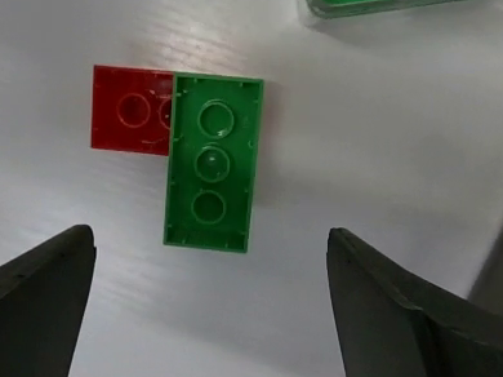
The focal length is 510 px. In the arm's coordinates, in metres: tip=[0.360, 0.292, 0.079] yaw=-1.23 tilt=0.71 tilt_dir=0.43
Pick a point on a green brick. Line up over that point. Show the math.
Green brick: pixel (216, 163)
Going straight down, the gripper lands at: (221, 207)
Error right in the picture: about -0.002 m
Error up in the picture: about 0.016 m
Picture right, in the arm's axes = (cos(yaw), sin(yaw)) = (cos(-1.23), sin(-1.23)) = (0.334, -0.942)
Picture up, in the arm's axes = (-sin(yaw), cos(yaw)) = (0.942, 0.334)
Move = error right * picture right + error up * picture up = -0.002 * (0.334, -0.942) + 0.016 * (0.942, 0.334) = (0.014, 0.007) m
Goal = tip + move = (0.360, 0.292) + (0.014, 0.007) = (0.374, 0.299) m
Distance to move = sqrt(0.014^2 + 0.007^2) = 0.016 m
Lined up before the move (within 0.02 m)? 0.016 < 0.02, so yes
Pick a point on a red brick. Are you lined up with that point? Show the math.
Red brick: pixel (127, 106)
Going straight down, the gripper lands at: (221, 207)
Error right in the picture: about -0.036 m
Error up in the picture: about 0.036 m
Picture right, in the arm's axes = (cos(yaw), sin(yaw)) = (cos(-1.23), sin(-1.23)) = (0.334, -0.942)
Picture up, in the arm's axes = (-sin(yaw), cos(yaw)) = (0.942, 0.334)
Move = error right * picture right + error up * picture up = -0.036 * (0.334, -0.942) + 0.036 * (0.942, 0.334) = (0.022, 0.046) m
Goal = tip + move = (0.360, 0.292) + (0.022, 0.046) = (0.382, 0.338) m
Distance to move = sqrt(0.022^2 + 0.046^2) = 0.051 m
Lined up (within 0.02 m)? 0.051 >= 0.02, so no
